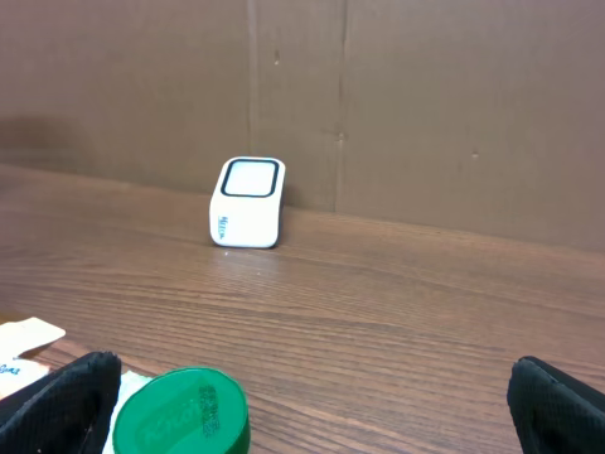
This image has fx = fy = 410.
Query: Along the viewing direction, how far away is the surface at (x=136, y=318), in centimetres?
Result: 40.8 centimetres
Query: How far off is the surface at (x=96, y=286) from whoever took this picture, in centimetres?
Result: 45.5 centimetres
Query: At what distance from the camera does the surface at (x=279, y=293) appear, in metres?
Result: 0.450 metres
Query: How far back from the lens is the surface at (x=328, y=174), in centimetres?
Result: 63.8 centimetres
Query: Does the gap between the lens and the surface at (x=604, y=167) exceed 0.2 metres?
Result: yes
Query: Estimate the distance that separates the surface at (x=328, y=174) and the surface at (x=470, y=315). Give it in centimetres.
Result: 31.0 centimetres
